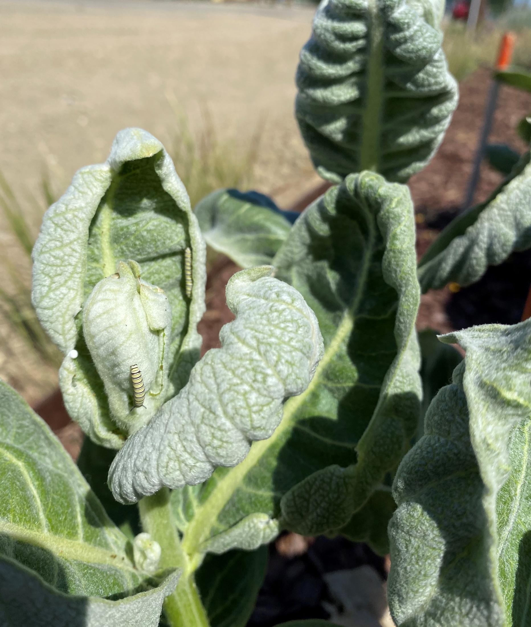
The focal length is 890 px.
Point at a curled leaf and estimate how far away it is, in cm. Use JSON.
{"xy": [95, 251], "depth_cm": 24.2}
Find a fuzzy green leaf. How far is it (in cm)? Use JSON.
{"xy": [350, 370], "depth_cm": 27.3}
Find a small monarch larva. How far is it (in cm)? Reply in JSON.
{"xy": [188, 272], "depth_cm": 24.9}
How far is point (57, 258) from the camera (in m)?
0.23
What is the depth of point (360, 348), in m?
0.27
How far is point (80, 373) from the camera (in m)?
0.24
